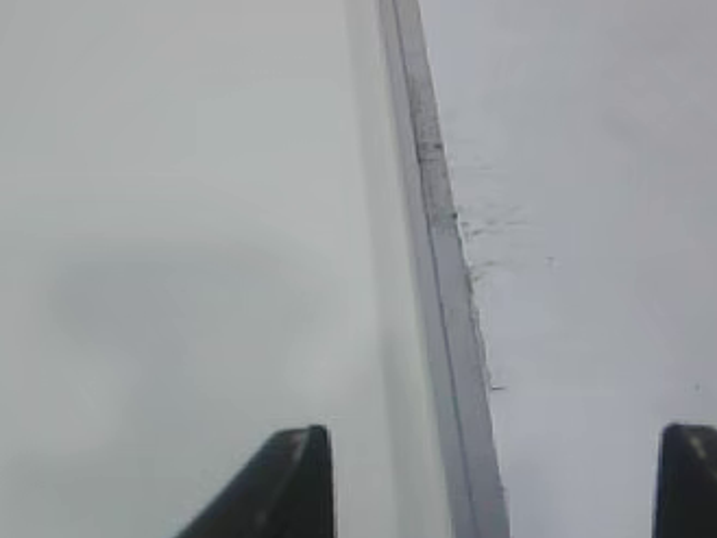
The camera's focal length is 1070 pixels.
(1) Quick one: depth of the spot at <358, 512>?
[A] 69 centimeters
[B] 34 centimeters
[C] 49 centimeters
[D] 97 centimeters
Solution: [B] 34 centimeters
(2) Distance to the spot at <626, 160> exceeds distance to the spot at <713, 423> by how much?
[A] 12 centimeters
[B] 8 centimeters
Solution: [B] 8 centimeters
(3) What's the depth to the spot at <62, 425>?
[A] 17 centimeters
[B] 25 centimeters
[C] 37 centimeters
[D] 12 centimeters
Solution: [C] 37 centimeters
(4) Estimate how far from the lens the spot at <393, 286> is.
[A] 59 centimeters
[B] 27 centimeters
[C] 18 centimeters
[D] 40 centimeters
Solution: [D] 40 centimeters
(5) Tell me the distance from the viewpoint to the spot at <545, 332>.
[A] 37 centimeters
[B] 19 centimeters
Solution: [A] 37 centimeters
